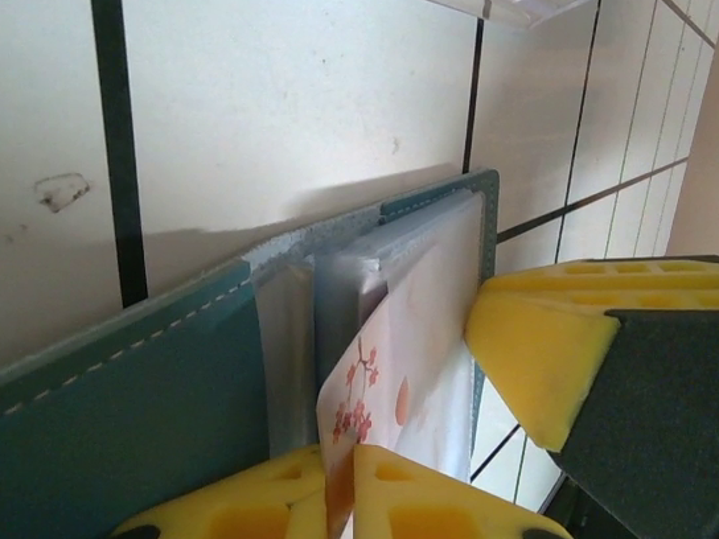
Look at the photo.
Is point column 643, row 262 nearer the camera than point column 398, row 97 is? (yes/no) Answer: No
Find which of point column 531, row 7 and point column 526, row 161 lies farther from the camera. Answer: point column 526, row 161
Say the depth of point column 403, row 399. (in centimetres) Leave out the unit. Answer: 11.0
